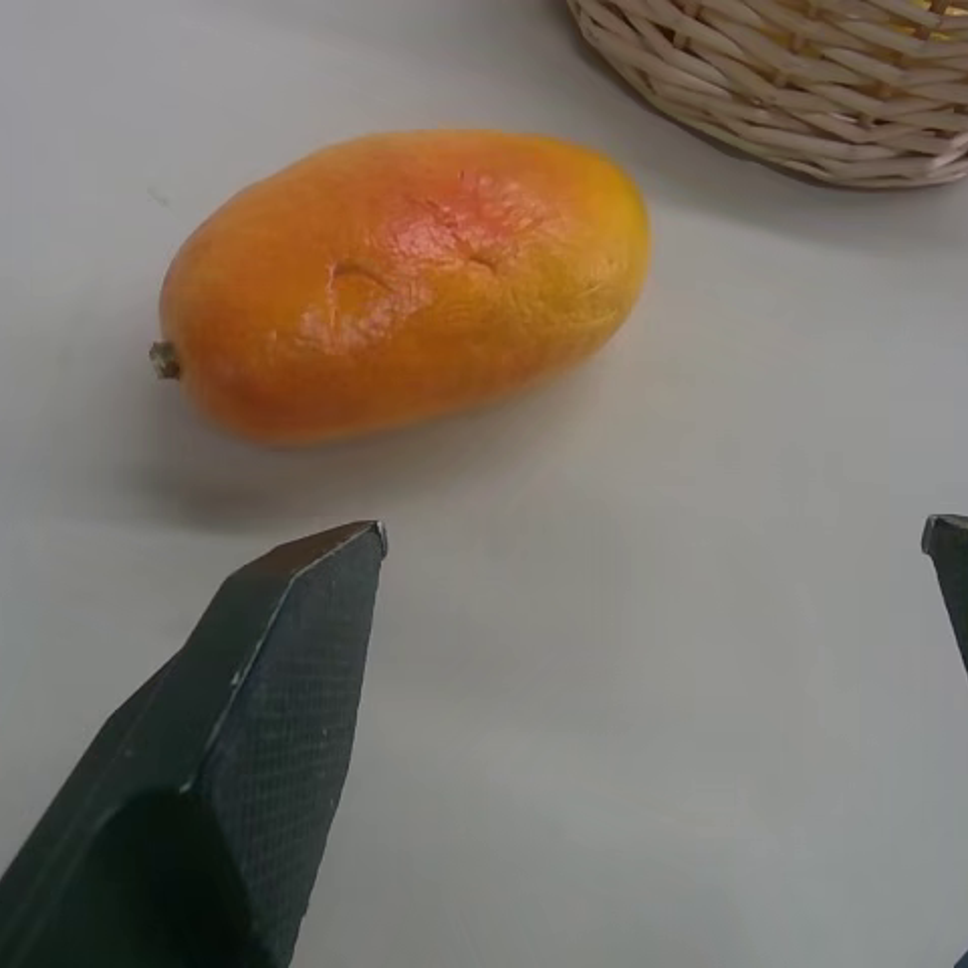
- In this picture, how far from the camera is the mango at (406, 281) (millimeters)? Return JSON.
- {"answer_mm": 130}
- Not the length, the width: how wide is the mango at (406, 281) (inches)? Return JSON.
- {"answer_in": 2.1}
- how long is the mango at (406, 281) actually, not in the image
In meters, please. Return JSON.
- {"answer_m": 0.095}
